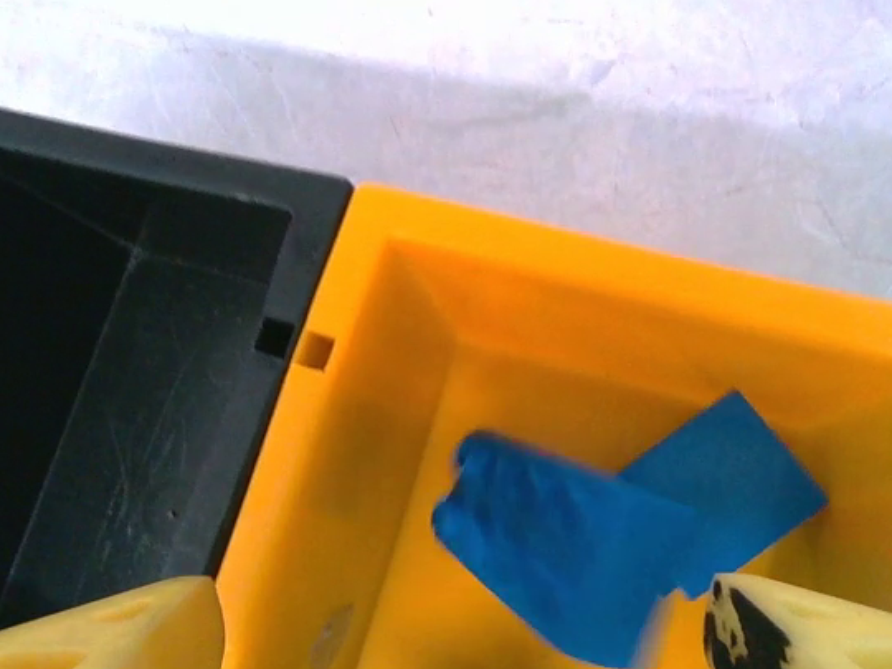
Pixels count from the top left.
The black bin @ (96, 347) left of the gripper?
Yes
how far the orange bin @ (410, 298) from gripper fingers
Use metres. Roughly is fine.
Roughly 0.07 metres
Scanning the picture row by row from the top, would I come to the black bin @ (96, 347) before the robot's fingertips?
Yes
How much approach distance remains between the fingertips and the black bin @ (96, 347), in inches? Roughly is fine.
Roughly 5 inches
